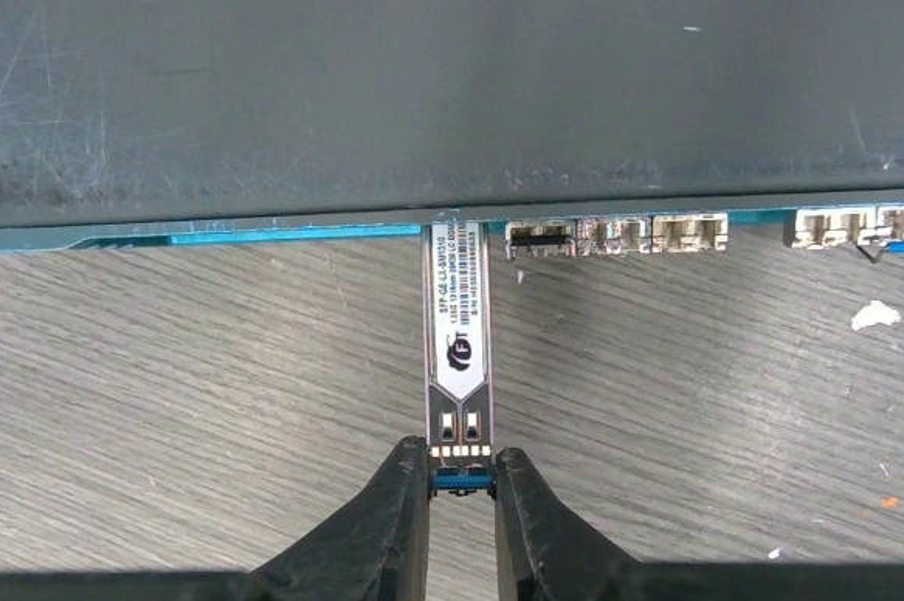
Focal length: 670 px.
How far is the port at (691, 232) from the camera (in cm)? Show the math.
Physical span ≈ 1.4 cm
Edges: (653, 232), (728, 232)
Span in the image = 728 - 653 = 75 px
Distance = focal length * physical span / span in the image = 670 * 1.4 / 75 = 12.5 cm
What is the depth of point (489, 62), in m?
0.12
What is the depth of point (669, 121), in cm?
11.3
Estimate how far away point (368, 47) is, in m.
0.12
